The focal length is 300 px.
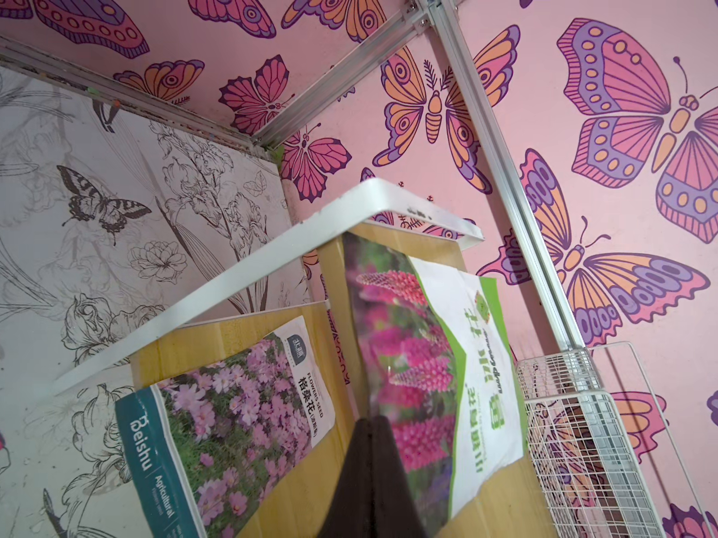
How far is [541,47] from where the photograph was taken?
41.1cm

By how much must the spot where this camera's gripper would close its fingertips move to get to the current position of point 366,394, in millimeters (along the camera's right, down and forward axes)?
(-2, -10, 7)

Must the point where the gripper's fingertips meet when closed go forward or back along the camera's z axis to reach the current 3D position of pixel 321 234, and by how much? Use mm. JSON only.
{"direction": "forward", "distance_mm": 18}

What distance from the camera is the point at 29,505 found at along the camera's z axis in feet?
0.840

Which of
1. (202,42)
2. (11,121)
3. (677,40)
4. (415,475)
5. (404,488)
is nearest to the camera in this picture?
(404,488)

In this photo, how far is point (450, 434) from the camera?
0.120 m

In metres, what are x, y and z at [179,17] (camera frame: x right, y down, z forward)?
(-0.238, -0.313, 0.408)

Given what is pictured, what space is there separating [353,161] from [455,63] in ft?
0.747

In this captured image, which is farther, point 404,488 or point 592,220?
point 592,220

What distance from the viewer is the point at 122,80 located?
0.467 metres

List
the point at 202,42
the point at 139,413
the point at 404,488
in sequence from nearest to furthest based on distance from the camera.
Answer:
1. the point at 404,488
2. the point at 139,413
3. the point at 202,42

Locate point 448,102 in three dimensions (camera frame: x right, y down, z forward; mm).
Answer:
(146, -251, 481)

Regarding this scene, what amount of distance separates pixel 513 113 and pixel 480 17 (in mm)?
151

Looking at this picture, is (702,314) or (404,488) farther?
(702,314)

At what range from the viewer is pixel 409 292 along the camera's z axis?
131 mm

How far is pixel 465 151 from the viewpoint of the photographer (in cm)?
47.2

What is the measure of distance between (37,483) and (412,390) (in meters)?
0.344

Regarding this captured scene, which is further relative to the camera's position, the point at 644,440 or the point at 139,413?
the point at 644,440

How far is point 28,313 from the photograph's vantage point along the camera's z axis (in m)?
0.287

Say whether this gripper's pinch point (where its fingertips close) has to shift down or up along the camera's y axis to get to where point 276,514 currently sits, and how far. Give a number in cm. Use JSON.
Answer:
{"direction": "down", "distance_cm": 13.1}

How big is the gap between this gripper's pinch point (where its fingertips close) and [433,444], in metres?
0.030

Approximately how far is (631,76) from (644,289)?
0.251 metres

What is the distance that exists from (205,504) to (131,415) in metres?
0.072

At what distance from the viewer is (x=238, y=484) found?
22.0cm

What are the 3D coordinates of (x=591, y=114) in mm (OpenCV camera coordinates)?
(309, -190, 386)

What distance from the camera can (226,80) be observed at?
0.519 m

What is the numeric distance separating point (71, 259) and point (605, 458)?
635 mm
